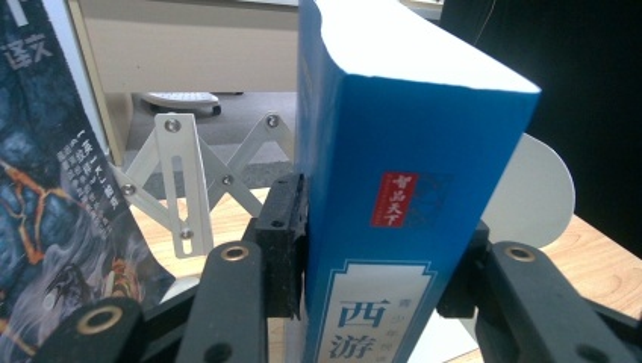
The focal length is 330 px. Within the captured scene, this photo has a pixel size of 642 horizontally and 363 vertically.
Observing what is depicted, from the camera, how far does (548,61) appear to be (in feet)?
3.79

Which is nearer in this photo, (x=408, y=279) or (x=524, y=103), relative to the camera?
(x=524, y=103)

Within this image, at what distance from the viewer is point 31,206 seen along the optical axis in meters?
0.15

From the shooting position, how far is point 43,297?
151 mm

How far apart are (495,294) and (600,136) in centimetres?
125.3

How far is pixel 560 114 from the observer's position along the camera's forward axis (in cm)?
111.9

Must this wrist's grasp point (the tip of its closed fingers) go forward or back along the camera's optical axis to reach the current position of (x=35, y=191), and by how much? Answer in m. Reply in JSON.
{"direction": "forward", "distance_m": 0.036}

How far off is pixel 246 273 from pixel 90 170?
0.581 feet

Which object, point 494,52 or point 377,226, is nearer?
point 377,226

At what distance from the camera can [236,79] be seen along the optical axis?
137.1cm

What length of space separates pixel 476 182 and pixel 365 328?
0.05 meters

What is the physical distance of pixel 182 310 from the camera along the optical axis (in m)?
0.07

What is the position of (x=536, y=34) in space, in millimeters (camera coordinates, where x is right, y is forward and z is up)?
(784, 1189, 539)

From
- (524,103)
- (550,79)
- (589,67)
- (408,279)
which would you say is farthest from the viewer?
(550,79)

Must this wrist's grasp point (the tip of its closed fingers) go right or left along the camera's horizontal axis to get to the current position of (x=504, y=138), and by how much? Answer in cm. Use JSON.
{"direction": "right", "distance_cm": 2.1}

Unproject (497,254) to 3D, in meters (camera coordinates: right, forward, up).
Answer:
(0.038, 0.071, -0.016)

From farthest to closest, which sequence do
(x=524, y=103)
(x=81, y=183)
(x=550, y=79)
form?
1. (x=550, y=79)
2. (x=81, y=183)
3. (x=524, y=103)

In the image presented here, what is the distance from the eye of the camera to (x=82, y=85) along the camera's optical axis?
3.832 ft

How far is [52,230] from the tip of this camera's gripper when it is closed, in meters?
0.15

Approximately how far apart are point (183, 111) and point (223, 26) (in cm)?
73.6

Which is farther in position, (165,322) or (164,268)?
(164,268)

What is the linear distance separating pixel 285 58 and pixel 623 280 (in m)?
1.30

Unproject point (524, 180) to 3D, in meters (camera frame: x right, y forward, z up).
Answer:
(0.138, 0.222, 0.001)

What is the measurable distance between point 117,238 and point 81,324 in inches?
7.48

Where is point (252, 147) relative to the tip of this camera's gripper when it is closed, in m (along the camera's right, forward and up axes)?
(-0.063, 0.139, 0.034)

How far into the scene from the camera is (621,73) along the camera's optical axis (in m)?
0.95

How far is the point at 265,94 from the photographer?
7.302 feet
